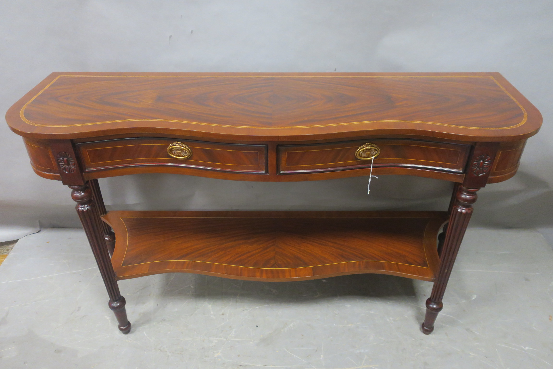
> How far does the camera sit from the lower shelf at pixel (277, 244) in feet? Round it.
6 ft
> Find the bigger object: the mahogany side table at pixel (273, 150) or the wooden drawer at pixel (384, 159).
the mahogany side table
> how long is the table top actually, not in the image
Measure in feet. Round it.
5 ft
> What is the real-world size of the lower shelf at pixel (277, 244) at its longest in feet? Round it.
4 ft
